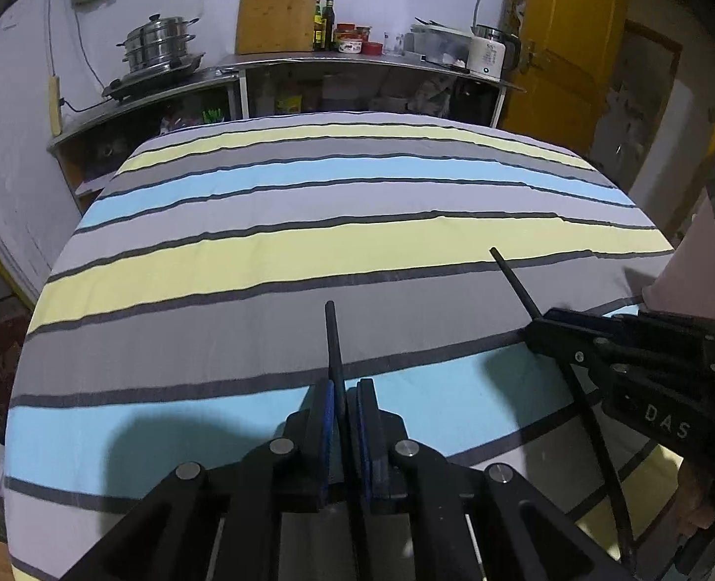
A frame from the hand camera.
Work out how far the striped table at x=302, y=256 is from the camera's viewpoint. 17.1 cm.
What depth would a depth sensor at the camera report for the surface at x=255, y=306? 14.5 cm.
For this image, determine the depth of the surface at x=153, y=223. 18.3 cm.
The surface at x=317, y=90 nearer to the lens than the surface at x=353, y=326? No.
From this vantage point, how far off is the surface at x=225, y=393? 11.5 cm.
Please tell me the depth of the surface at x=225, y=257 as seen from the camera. 16.5 cm.
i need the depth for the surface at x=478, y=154 30.9 cm.
